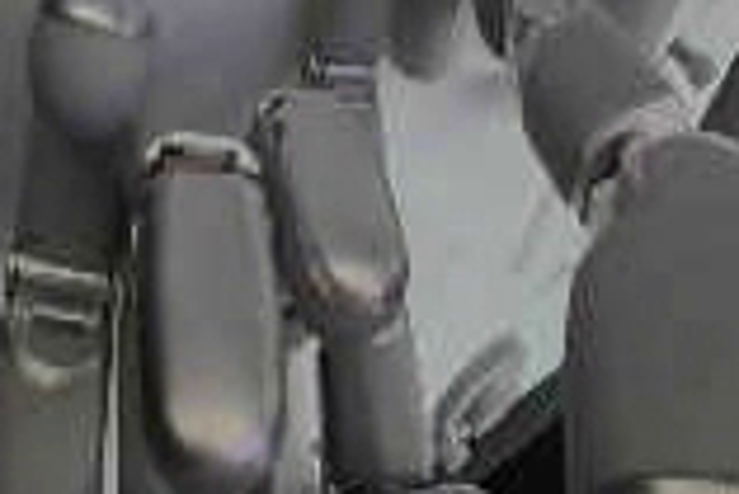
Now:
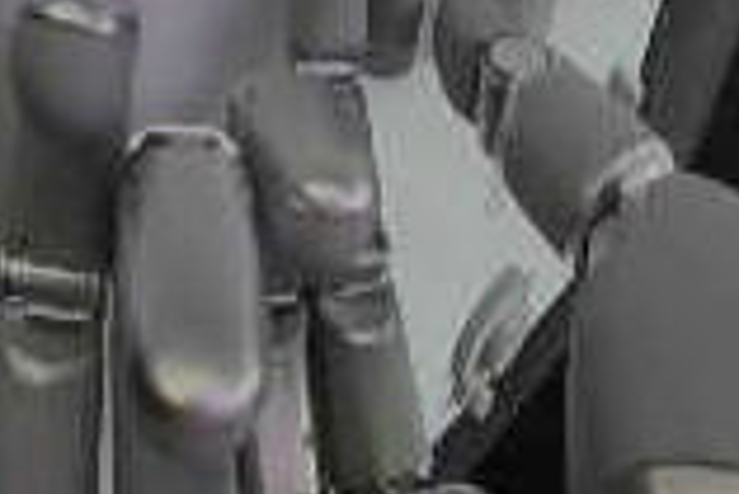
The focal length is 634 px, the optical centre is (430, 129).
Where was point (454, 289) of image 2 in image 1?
[448, 340]
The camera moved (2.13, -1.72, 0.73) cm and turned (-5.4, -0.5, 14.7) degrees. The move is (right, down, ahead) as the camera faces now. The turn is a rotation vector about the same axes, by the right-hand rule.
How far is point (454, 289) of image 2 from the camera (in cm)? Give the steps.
Same point in image 1: (448, 340)
Lens distortion: too large to triangulate
Depth by eye ~ 28.9 cm
